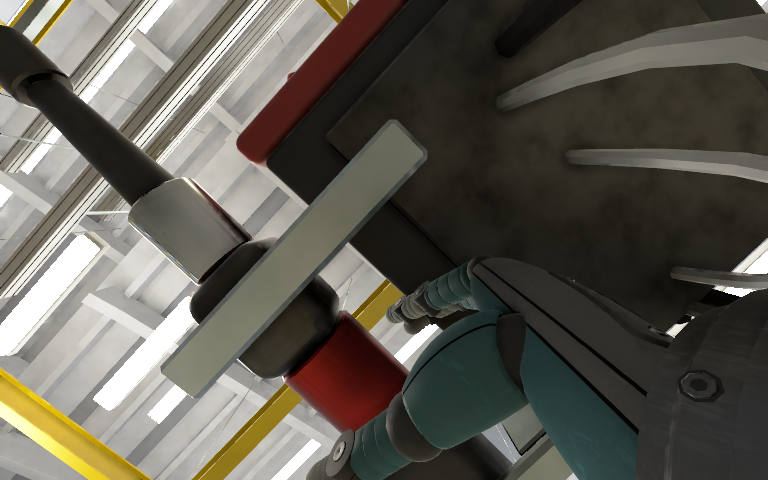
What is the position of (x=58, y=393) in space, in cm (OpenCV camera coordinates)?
(-564.4, 266.1, 501.8)

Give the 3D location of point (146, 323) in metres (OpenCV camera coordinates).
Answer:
(-3.712, 1.305, 4.524)

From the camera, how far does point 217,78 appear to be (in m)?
2.508

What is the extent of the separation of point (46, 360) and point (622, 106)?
7.831m

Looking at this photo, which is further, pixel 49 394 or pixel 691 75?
pixel 49 394

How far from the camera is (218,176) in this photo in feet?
15.210

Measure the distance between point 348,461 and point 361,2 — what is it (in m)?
0.234

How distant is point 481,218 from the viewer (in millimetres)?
173

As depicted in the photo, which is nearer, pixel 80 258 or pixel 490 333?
pixel 490 333

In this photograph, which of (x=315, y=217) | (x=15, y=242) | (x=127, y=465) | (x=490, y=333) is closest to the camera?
(x=490, y=333)

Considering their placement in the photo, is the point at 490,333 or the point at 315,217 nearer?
the point at 490,333

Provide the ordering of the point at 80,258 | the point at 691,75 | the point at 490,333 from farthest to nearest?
the point at 80,258 > the point at 691,75 > the point at 490,333

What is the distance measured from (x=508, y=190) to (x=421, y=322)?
9.4cm

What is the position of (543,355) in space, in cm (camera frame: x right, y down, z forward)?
(3.3, 2.4, 6.0)

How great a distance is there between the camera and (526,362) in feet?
0.208

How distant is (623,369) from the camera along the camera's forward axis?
1.91 inches

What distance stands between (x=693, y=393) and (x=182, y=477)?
27.645ft

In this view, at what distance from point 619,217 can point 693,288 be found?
69 mm

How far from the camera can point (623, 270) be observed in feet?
0.589

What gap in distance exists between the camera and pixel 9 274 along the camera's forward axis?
1563 mm

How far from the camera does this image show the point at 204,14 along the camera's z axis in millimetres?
4932

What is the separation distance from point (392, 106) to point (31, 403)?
14.773ft

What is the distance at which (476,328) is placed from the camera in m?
0.074
